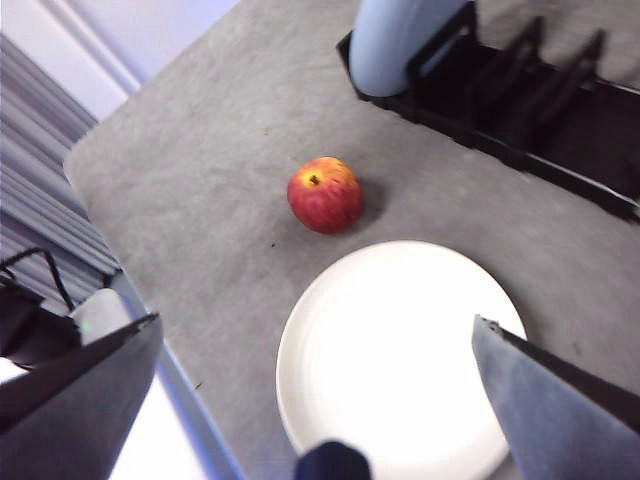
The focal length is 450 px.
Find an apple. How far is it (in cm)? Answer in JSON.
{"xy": [326, 194], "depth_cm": 42.3}
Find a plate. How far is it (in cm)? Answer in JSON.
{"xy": [400, 359], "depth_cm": 37.5}
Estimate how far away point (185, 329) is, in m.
0.48
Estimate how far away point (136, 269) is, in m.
0.56
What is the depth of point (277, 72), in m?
0.66
